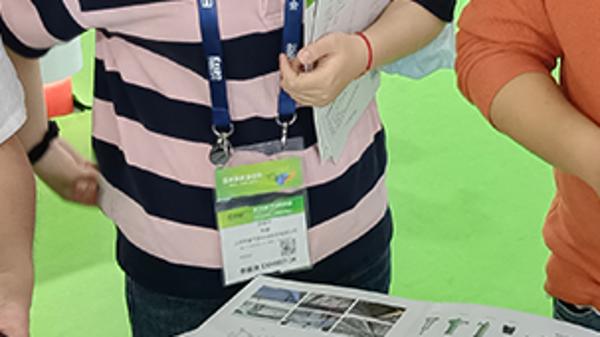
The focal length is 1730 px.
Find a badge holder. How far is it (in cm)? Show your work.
Location: (260, 209)
Edge pixels: (260, 145), (262, 274)
Apparent size = √((262 - 260)² + (274 - 145)²) = 129 px
Physical size ≈ 11.7 cm
Depth = focal length · physical size / apparent size = 1730 · 11.7 / 129 = 156.9 cm
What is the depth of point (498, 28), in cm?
153.9
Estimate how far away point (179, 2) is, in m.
1.54
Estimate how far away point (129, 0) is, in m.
1.54
